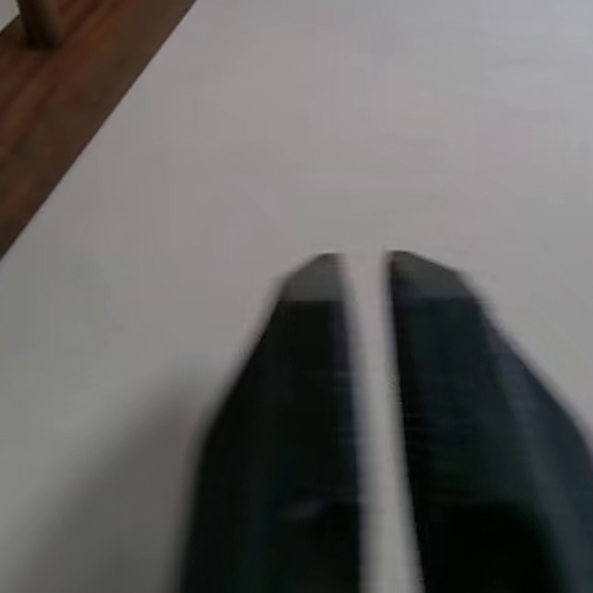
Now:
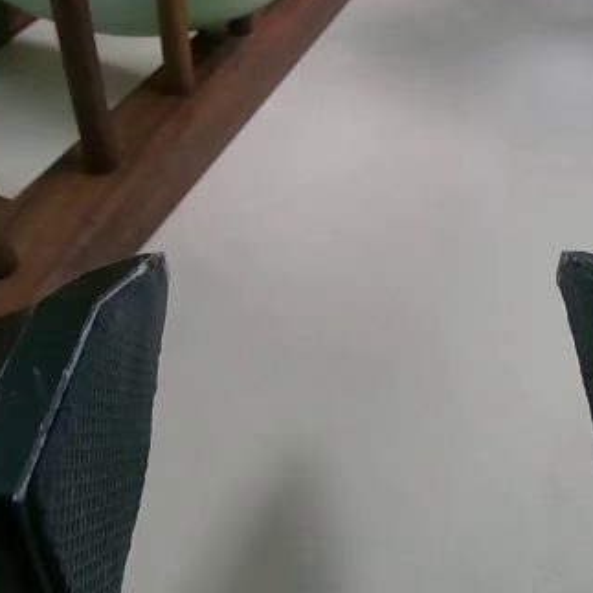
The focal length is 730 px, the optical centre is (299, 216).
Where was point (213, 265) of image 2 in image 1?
[100, 261]
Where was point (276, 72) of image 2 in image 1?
[174, 9]
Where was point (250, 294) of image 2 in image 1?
[145, 296]
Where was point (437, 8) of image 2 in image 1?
out of view
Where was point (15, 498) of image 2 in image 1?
on the gripper
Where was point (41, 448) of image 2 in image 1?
on the gripper
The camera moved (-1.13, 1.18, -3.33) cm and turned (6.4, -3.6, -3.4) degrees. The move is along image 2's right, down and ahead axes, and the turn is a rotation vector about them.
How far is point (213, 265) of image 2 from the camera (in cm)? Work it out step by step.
Same point in image 1: (100, 261)
Lens distortion: small
Corrected for the turn = (100, 261) rotated by (-6.4, 3.6, 3.4) degrees = (142, 332)
Disparity in x = 142 - 213 = -71 px
Pixels from centre = 142 - 299 = -157 px
Depth = (focal length · move right - pixels from centre · move ahead) / disparity = (730 · (-1.13) - (-157) · (-3.33)) / (-71) = (-824.9 - 522.81) / (-71) = -1347.71 / (-71) = 19.0 cm
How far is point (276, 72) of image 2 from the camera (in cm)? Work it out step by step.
Same point in image 1: (174, 9)
Lens distortion: small
Corrected for the turn = (174, 9) rotated by (-6.4, 3.6, 3.4) degrees = (233, 91)
Disparity in x = 233 - 276 = -43 px
Pixels from centre = 233 - 299 = -66 px
Depth = (focal length · move right - pixels from centre · move ahead) / disparity = (730 · (-1.13) - (-66) · (-3.33)) / (-43) = (-824.9 - 219.78) / (-43) = -1044.68 / (-43) = 24.3 cm
